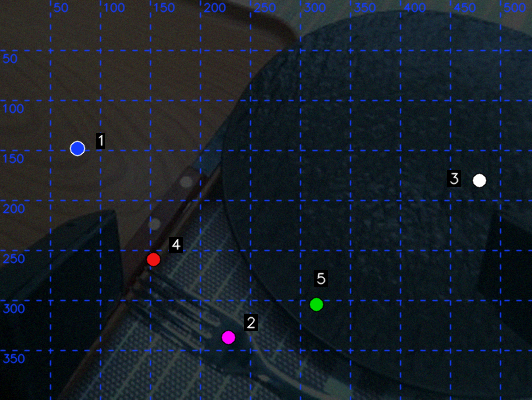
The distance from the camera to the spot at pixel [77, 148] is 0.214 metres.
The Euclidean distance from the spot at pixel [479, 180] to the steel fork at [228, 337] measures 0.147 metres.
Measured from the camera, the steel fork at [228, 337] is 0.167 metres away.
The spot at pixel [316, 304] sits 0.154 metres from the camera.
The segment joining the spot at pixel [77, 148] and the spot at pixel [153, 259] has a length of 0.091 metres.
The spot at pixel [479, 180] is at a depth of 0.184 metres.
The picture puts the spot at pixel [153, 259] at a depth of 0.176 metres.
